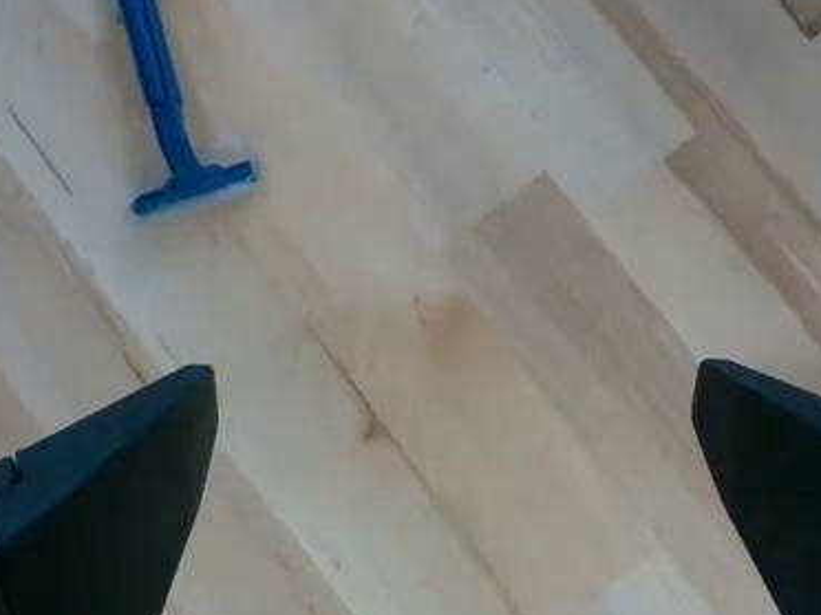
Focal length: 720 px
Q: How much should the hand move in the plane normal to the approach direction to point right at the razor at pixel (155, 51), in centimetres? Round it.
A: left 9 centimetres, up 5 centimetres
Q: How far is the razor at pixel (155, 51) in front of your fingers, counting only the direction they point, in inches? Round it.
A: 5 inches
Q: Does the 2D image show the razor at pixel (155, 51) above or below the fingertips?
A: above
